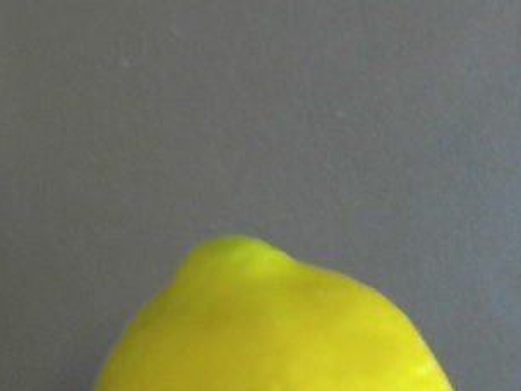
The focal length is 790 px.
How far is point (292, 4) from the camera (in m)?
0.20
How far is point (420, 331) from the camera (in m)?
0.20
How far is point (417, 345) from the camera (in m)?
0.12
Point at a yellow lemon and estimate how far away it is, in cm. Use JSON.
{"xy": [269, 374], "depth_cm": 11.3}
